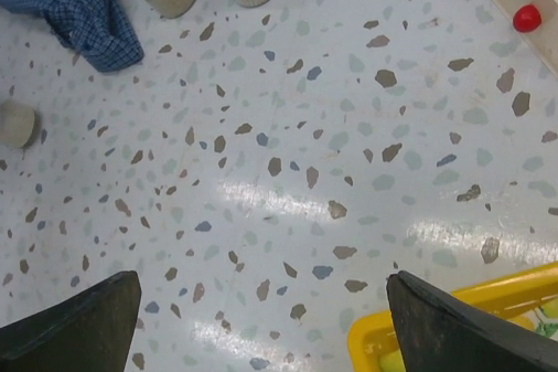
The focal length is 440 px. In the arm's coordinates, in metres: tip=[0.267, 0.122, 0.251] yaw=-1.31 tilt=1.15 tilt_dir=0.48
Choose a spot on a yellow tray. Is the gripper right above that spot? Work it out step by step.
Yellow tray: pixel (511, 296)
Where the gripper would land: (389, 303)
Offset right in the picture ≈ 0.086 m
Offset up in the picture ≈ 0.001 m
Picture right, in the arm's axes = (cos(yaw), sin(yaw)) = (cos(-1.31), sin(-1.31)) = (0.258, -0.966)
Picture up, in the arm's axes = (-sin(yaw), cos(yaw)) = (0.966, 0.258)
Move = offset right × picture right + offset up × picture up = 0.086 × (0.258, -0.966) + 0.001 × (0.966, 0.258) = (0.023, -0.083) m
Target = tip + move = (0.267, 0.122) + (0.023, -0.083) = (0.290, 0.039) m
Length of the move = √(0.023² + (-0.083)²) = 0.086 m
Lined up (within 0.02 m)? 0.086 ≥ 0.02, so no
